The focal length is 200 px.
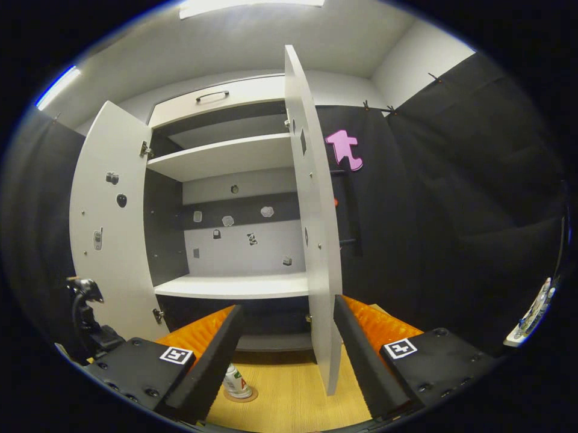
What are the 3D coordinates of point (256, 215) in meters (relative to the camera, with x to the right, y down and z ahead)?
(-0.139, -0.005, 0.810)

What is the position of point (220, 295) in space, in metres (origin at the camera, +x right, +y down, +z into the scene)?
(-0.182, 0.238, 0.449)

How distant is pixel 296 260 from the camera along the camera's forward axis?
0.81 metres

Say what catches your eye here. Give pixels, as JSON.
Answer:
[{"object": "bottle", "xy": [236, 382]}]

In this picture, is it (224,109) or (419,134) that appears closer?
(224,109)

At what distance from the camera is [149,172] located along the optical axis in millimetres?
502

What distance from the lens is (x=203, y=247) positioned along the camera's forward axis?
0.79m

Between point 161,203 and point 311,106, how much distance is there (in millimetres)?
627

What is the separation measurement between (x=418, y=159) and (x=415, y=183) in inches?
6.13

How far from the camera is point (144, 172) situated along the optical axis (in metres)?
0.47

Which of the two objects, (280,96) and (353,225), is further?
(353,225)

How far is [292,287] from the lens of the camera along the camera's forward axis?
486 mm

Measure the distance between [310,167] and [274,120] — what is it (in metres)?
0.47

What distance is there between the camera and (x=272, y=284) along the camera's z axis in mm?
532

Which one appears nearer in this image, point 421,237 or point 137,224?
point 137,224

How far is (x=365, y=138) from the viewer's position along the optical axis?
1.01m

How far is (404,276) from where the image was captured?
0.90m

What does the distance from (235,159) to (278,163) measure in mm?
170
